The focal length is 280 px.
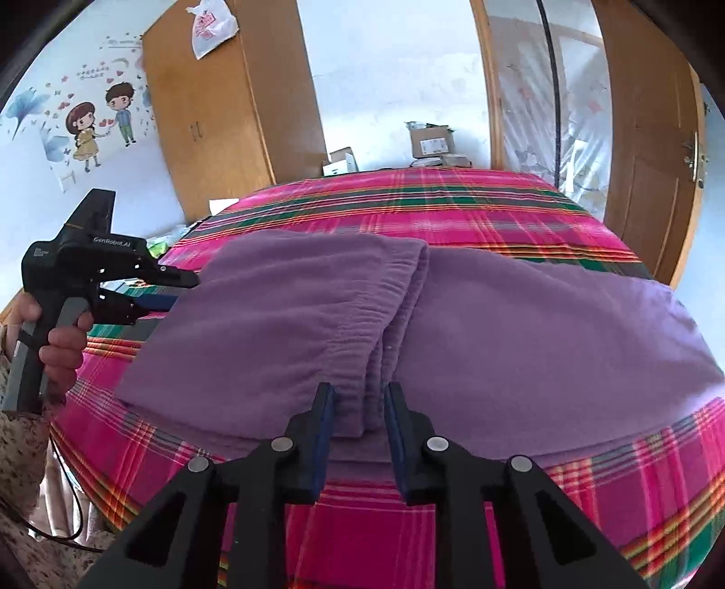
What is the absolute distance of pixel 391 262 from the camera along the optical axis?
19.5 cm

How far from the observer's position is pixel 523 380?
0.127m

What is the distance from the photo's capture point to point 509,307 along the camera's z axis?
163 millimetres

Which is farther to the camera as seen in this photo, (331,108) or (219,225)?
(331,108)

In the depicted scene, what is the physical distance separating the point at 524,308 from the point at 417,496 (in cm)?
14.4

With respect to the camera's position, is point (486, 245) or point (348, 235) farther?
point (486, 245)

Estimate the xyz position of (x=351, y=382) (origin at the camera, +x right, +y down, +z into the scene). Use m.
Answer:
(-0.004, 0.031, 0.131)

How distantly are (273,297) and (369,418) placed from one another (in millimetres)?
112

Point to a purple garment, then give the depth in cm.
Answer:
(543, 326), 14.7 cm

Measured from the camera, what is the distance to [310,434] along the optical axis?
83mm

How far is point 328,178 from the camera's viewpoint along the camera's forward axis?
620mm

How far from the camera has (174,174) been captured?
1253mm

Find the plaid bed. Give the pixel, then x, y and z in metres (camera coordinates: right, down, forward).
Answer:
[453, 209], at (0.130, -0.151, 0.352)

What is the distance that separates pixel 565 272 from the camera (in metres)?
0.173

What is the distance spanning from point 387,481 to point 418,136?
145.9 cm

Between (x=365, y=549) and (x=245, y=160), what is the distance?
4.592 ft

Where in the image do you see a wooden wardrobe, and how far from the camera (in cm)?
[218, 113], 92.4 cm

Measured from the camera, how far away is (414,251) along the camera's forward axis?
19.9 cm

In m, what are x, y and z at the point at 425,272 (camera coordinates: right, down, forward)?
(0.047, -0.032, 0.192)

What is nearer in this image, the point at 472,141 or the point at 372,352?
the point at 372,352
